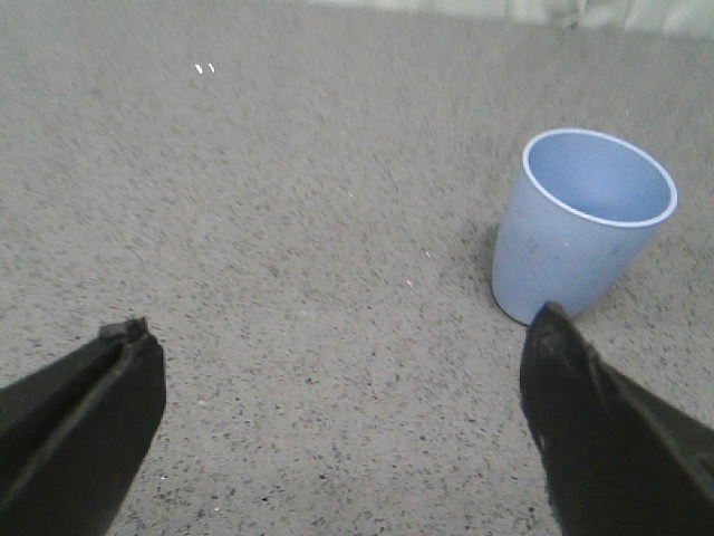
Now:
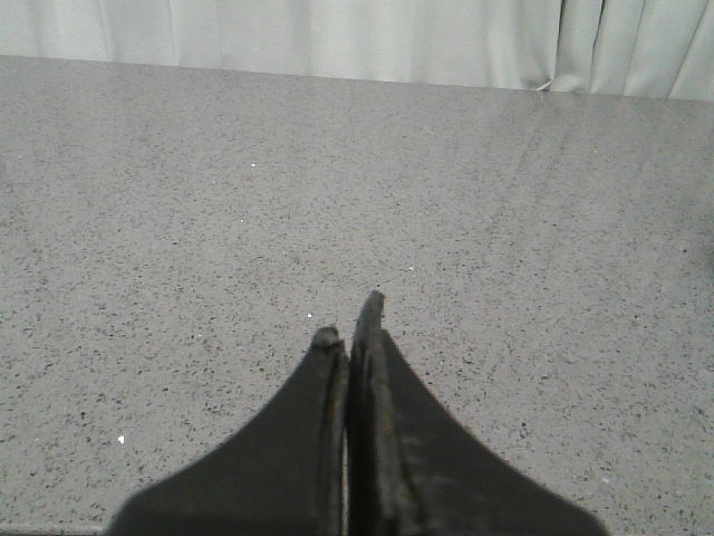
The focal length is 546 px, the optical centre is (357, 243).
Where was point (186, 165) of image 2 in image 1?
[147, 131]
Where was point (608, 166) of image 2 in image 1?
[641, 134]
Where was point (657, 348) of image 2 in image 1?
[691, 397]
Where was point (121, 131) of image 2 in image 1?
[69, 79]
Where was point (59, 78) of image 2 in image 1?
[0, 3]
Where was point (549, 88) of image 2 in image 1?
[577, 24]
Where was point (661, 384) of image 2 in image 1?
hidden
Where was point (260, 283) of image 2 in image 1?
[230, 304]
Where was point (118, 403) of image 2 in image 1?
hidden
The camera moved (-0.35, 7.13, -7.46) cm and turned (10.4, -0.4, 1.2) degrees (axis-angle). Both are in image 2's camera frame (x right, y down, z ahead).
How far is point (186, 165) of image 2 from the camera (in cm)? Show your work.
Match in image 1: (147, 131)
Lens distortion: small
Corrected for the turn = (147, 131) rotated by (-10.4, 0.4, -1.2) degrees = (154, 236)
Shift in y = 236 - 165 = 71 px
Pixels from centre = 236 - 243 = -7 px
Depth = (focal length * move down - pixels from centre * move ahead) / shift = (546 * 7.13 - (-7) * (-7.46)) / 71 = (3892.98 - 52.22) / 71 = 3840.76 / 71 = 54.1 cm
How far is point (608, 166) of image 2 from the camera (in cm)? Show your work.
Match in image 1: (641, 134)
Lens distortion: small
Corrected for the turn = (641, 134) rotated by (-10.4, 0.4, -1.2) degrees = (639, 228)
Shift in y = 228 - 166 = 62 px
Pixels from centre = 228 - 243 = -15 px
Depth = (focal length * move down - pixels from centre * move ahead) / shift = (546 * 7.13 - (-15) * (-7.46)) / 62 = (3892.98 - 111.9) / 62 = 3781.08 / 62 = 61.0 cm
